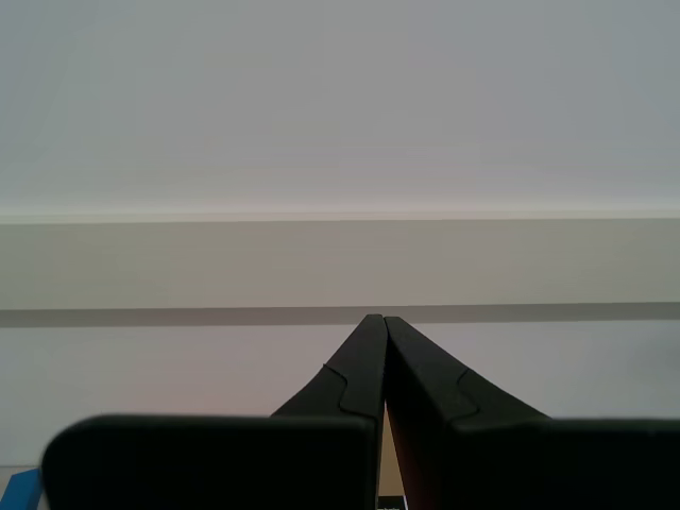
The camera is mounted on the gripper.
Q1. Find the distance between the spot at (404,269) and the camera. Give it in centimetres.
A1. 45.6 cm or so.

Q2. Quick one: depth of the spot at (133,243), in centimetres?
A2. Around 44.4 cm.

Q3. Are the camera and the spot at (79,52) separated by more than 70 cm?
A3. no

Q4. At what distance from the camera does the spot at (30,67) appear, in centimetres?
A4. Close to 38.5 cm.

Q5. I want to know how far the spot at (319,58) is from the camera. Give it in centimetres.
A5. It's about 38.3 cm away.

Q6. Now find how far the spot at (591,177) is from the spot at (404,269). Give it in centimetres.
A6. About 21.7 cm, straight-line.

